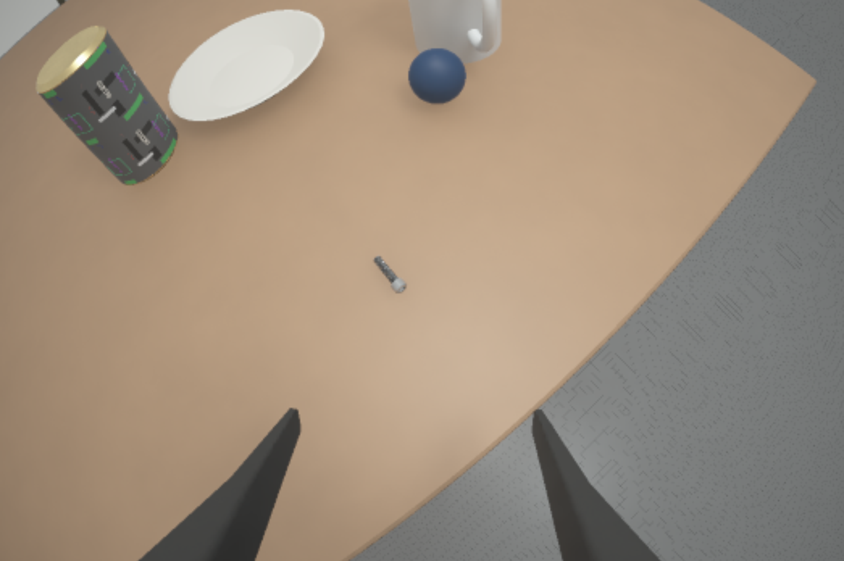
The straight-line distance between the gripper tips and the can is 28.9 centimeters.
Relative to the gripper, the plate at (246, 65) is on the left.
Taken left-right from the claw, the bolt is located 1.7 centimeters left.
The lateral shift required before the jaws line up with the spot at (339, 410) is 4.3 centimeters left.
